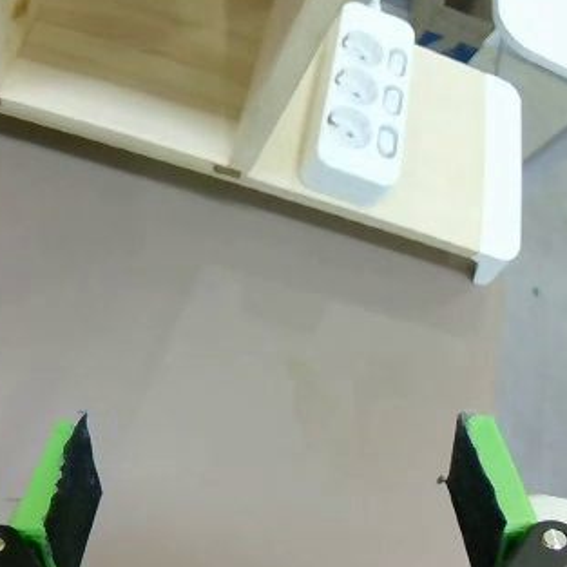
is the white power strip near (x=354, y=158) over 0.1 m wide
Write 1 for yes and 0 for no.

0

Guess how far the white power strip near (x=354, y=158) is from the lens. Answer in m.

0.485

